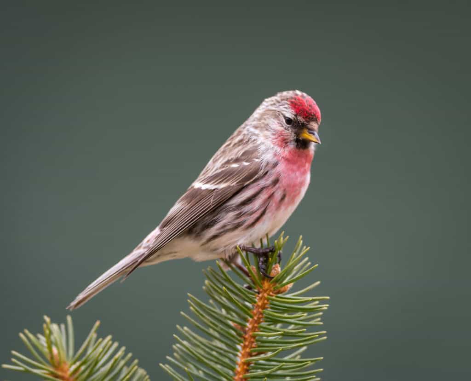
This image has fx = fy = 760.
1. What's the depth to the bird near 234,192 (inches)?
Approx. 13.0 in
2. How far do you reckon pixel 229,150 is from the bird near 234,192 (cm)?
Approx. 3.0 cm
